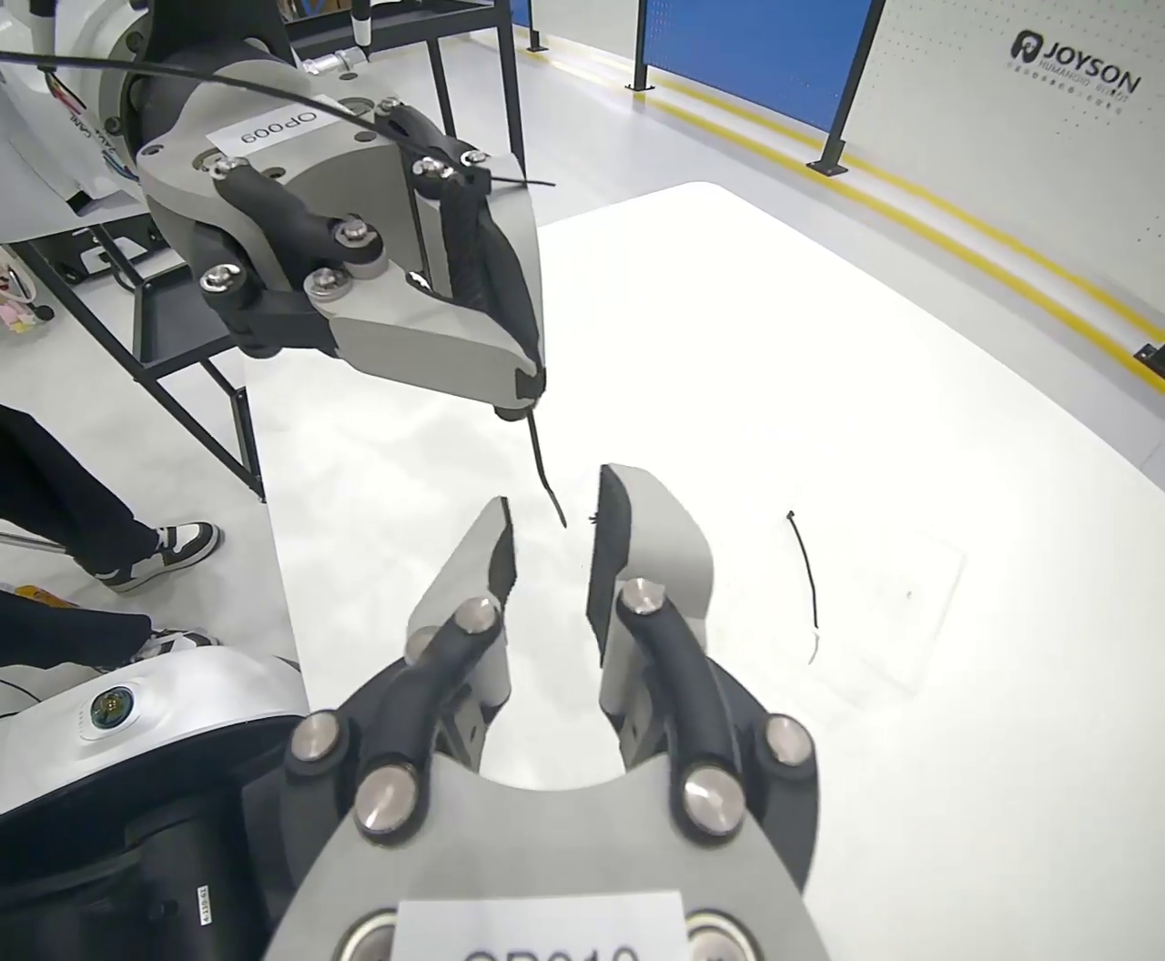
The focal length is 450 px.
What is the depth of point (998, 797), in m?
0.202
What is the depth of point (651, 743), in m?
0.068
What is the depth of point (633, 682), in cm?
7.4
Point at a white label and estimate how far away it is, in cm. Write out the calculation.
Location: (604, 925)
Edges: (397, 926), (685, 926)
Size in pixels = 685 - 397 = 288 px
Real size ≈ 3.2 cm
Distance = focal length * real size / size in pixels = 450 * 3.2 / 288 = 5.0 cm
